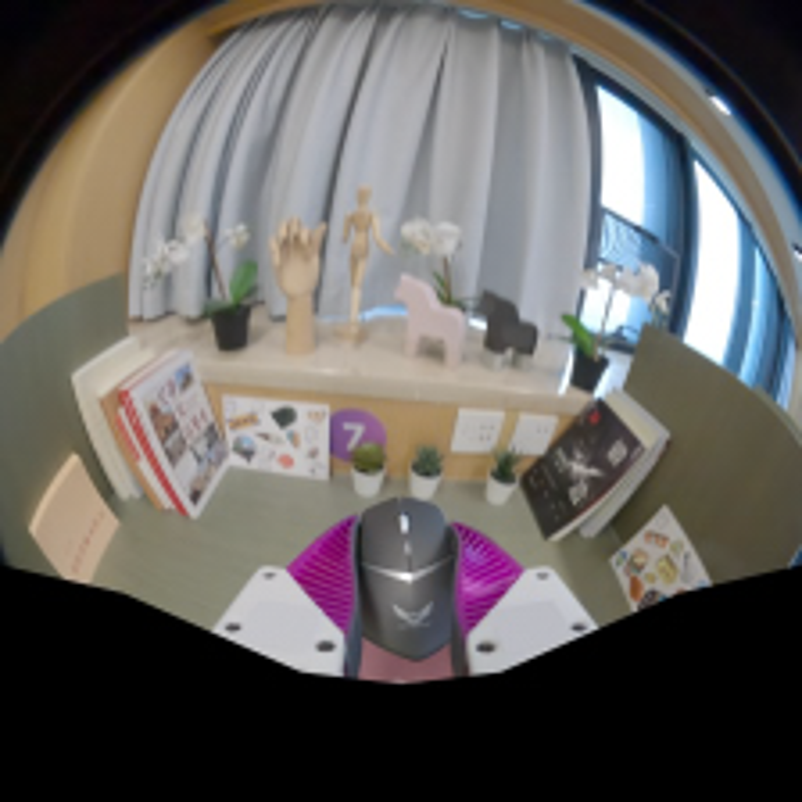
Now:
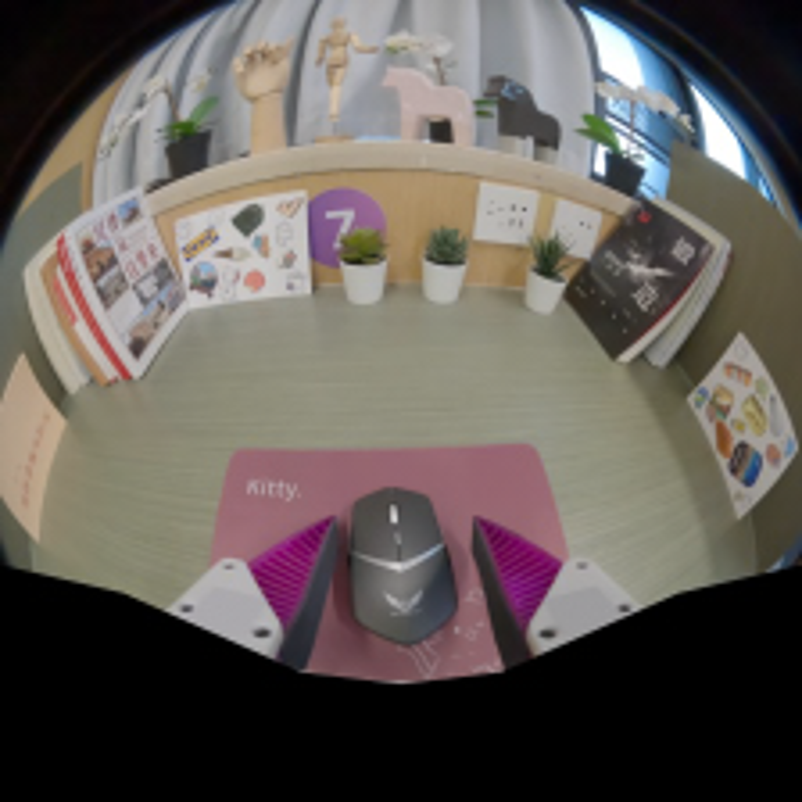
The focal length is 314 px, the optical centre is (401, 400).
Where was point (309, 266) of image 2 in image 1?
[328, 460]
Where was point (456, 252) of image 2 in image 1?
[434, 467]
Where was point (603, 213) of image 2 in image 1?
[559, 416]
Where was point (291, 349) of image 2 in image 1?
[314, 528]
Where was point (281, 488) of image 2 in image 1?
hidden
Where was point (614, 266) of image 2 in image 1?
[560, 463]
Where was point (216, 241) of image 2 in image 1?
[257, 424]
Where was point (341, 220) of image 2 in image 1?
[354, 431]
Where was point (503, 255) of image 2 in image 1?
[472, 461]
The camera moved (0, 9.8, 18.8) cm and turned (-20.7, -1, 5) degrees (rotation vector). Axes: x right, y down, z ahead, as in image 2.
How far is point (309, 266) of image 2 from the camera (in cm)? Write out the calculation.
Same point in image 1: (328, 460)
Lens distortion: too large to triangulate
Depth ~ 38.9 cm
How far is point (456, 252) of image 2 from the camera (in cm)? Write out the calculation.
Same point in image 1: (434, 467)
Lens distortion: too large to triangulate
Depth ~ 36.0 cm
